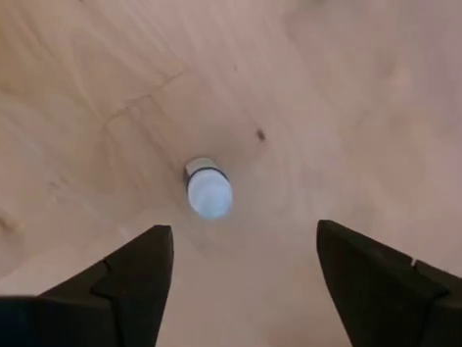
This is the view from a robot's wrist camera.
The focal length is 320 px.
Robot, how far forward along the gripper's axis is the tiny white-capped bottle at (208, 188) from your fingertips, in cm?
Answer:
1.4 cm
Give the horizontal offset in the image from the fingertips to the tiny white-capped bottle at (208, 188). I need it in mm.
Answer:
13 mm to the left
